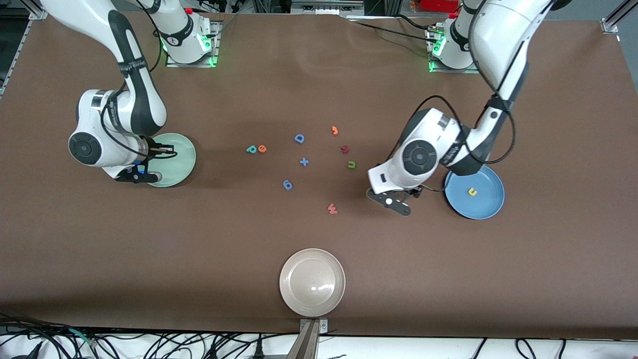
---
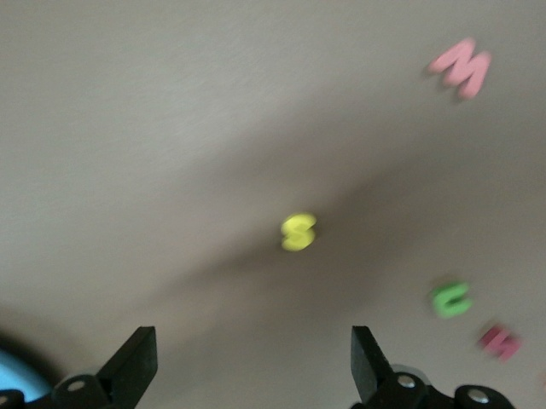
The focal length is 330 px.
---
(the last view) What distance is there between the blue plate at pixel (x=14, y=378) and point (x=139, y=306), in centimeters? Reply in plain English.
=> Straight-line distance, the blue plate at pixel (x=14, y=378) to point (x=139, y=306): 9.8 centimeters.
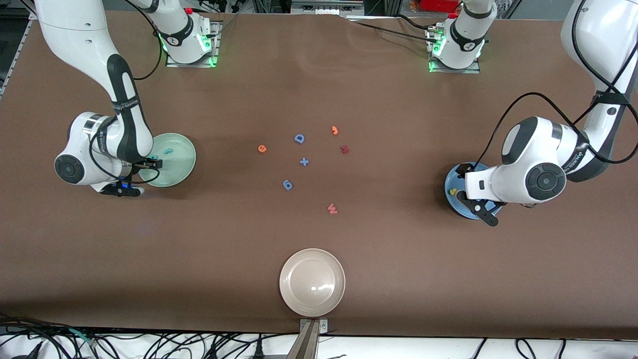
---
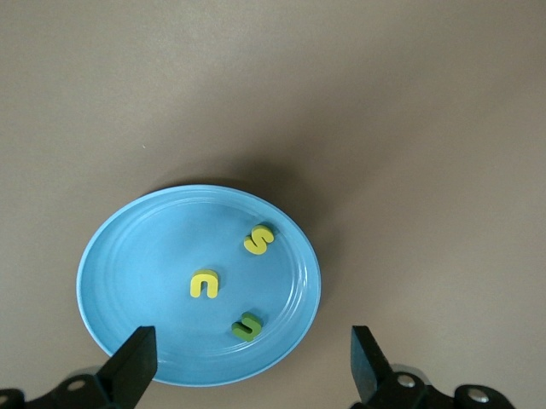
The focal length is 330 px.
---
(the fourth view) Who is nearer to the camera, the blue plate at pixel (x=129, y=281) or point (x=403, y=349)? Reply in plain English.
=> Checking the blue plate at pixel (x=129, y=281) against point (x=403, y=349), the one with less depth is the blue plate at pixel (x=129, y=281).
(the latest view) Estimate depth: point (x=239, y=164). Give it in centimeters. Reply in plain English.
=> The picture puts point (x=239, y=164) at a depth of 26.4 centimeters.
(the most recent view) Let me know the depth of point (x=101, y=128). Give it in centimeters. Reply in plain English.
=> The camera's distance to point (x=101, y=128) comes out to 24.1 centimeters.
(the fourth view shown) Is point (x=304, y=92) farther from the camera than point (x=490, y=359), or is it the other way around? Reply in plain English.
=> Checking point (x=304, y=92) against point (x=490, y=359), the farther from the camera turns out to be point (x=490, y=359).
